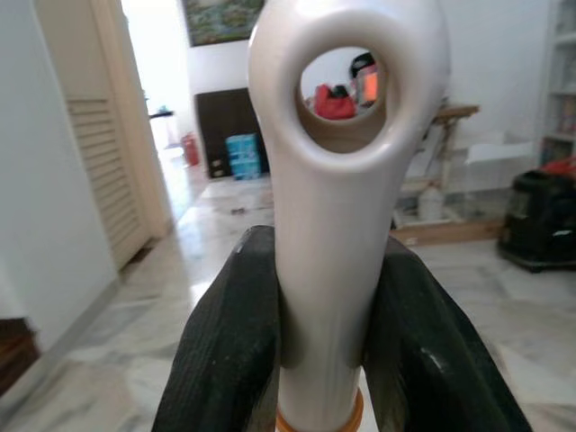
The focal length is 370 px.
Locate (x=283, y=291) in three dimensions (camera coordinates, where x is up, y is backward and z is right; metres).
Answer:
(-0.015, -0.069, -0.002)

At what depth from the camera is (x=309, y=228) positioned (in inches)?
2.47

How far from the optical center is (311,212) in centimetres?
6.2

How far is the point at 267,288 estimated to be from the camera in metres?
0.063

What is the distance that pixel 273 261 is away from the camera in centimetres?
7.1

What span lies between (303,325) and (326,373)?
1.7cm

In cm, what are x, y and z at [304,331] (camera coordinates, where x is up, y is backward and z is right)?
(-2.3, -7.1, 0.3)

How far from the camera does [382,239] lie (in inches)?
2.70

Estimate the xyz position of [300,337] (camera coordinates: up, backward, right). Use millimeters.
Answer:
(-24, -71, 2)

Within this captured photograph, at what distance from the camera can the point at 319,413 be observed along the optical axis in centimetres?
8.8

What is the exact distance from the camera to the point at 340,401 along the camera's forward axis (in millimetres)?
88

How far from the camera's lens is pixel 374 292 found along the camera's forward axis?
0.239 feet

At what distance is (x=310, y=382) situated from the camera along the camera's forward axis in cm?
7.9
